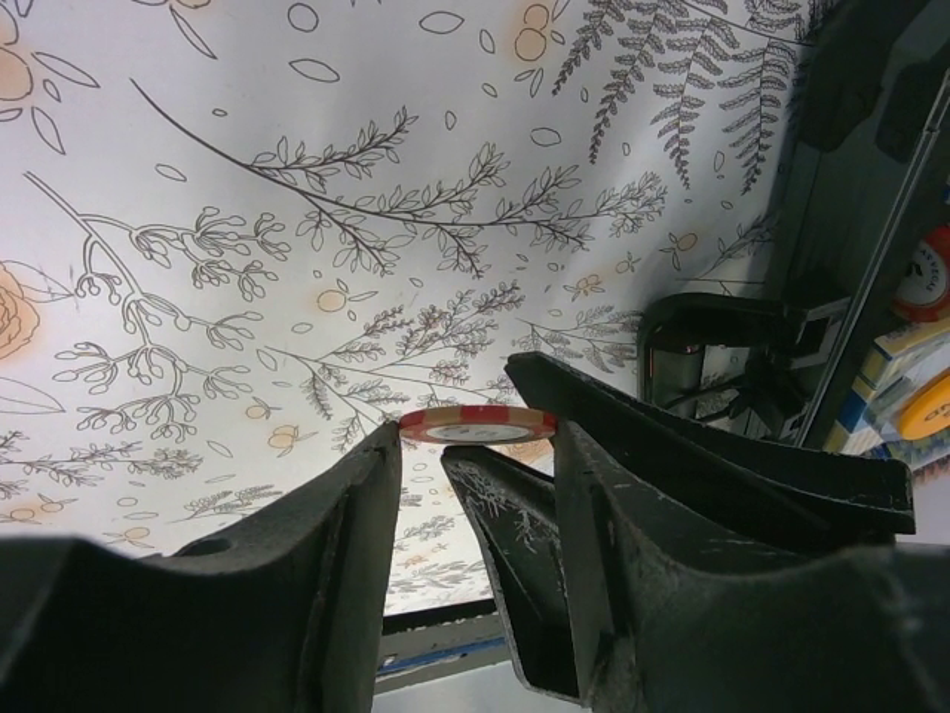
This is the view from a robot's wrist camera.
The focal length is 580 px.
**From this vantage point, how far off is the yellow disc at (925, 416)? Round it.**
0.23 m.

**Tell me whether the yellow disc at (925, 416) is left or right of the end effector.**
Right.

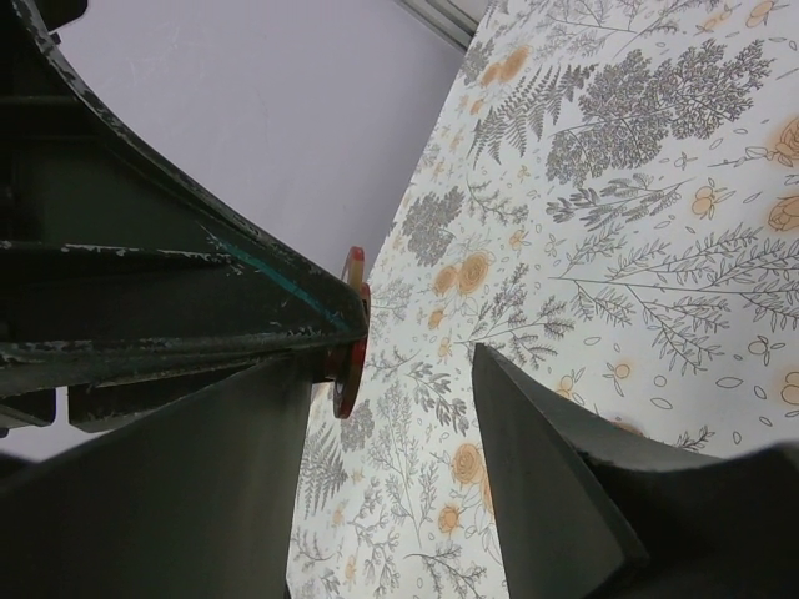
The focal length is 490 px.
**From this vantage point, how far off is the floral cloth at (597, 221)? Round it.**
0.32 m.

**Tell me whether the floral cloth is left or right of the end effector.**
Right.

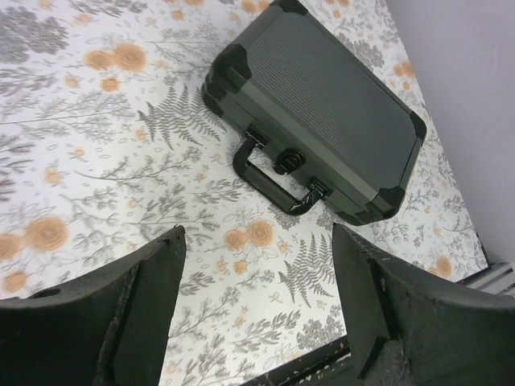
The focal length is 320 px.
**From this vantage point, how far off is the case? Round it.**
0.43 m.

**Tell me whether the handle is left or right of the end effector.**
Right.

